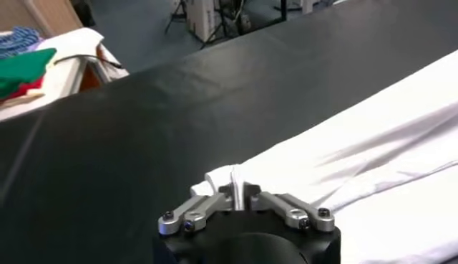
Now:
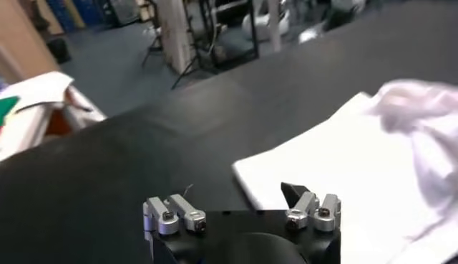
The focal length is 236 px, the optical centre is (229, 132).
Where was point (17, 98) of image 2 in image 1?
[54, 50]
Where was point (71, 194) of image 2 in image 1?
[116, 136]
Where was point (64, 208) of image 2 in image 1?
[111, 147]
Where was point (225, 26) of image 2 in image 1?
out of view
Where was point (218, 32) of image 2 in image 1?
[245, 0]
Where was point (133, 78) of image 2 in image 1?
[156, 45]
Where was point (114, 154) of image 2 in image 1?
[155, 101]
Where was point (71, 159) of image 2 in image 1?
[113, 105]
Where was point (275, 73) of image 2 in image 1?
[322, 29]
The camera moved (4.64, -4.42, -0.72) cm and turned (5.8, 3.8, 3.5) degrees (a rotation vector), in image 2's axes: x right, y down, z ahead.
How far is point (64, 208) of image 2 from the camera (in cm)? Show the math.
Same point in image 1: (111, 147)
Lens distortion: small
Corrected for the turn = (111, 147) rotated by (-5.8, -3.8, -3.5) degrees = (91, 180)
Shift in y = 180 - 208 = -28 px
Pixels from centre = 180 - 132 = 48 px
Depth = (focal length · move down - pixels from centre · move ahead) / shift = (236 · (-4.42) - 48 · (-0.72)) / (-28) = (-1043.12 - (-34.56)) / (-28) = -1008.56 / (-28) = 36.0 cm
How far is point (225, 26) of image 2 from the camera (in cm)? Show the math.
Same point in image 1: out of view, so can't triangulate
Estimated depth ≈ 366.0 cm
